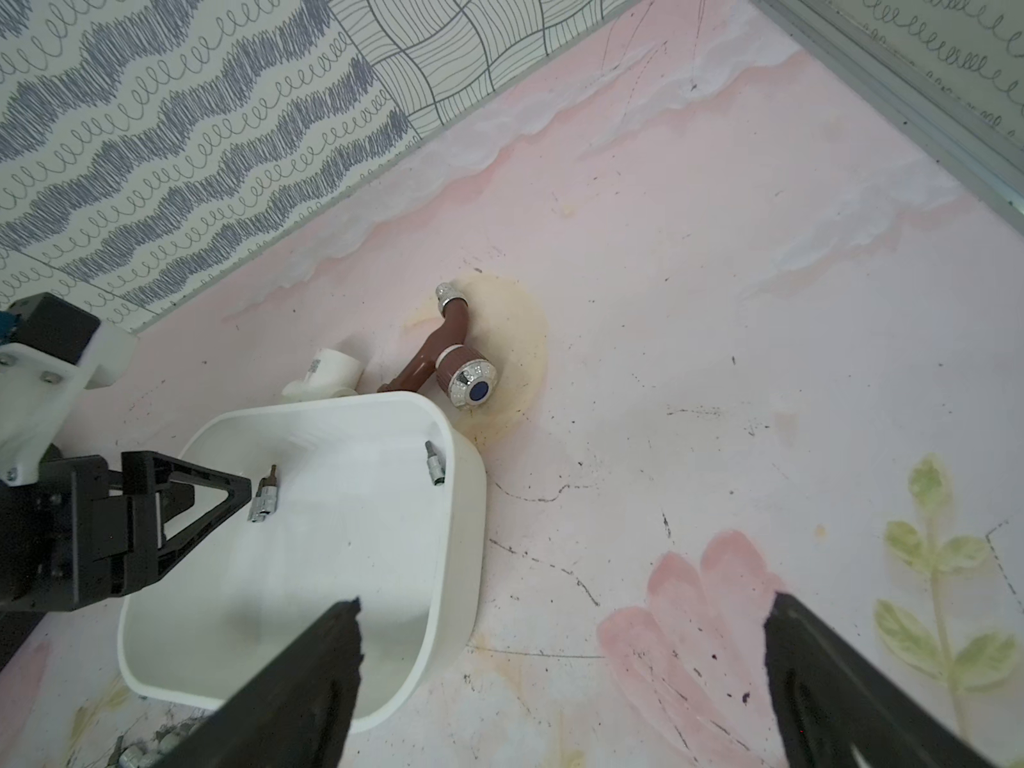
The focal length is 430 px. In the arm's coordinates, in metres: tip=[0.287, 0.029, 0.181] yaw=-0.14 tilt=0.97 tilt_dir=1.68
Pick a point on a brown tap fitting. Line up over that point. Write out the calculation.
Brown tap fitting: pixel (459, 363)
Going straight down, the gripper lands at: (663, 610)
Gap right in the picture ≈ -0.119 m
Gap up in the picture ≈ 0.141 m
Picture right, in the arm's axes = (cos(yaw), sin(yaw)) = (cos(-0.14), sin(-0.14)) = (0.990, -0.140)
Picture up, in the arm's axes = (-sin(yaw), cos(yaw)) = (0.140, 0.990)
Move = gap right × picture right + gap up × picture up = -0.119 × (0.990, -0.140) + 0.141 × (0.140, 0.990) = (-0.098, 0.156) m
Target = tip + move = (0.287, 0.029) + (-0.098, 0.156) = (0.189, 0.185) m
Distance to move = √((-0.098)² + 0.156²) = 0.184 m
Already lined up (within 0.02 m)? 0.184 ≥ 0.02, so no
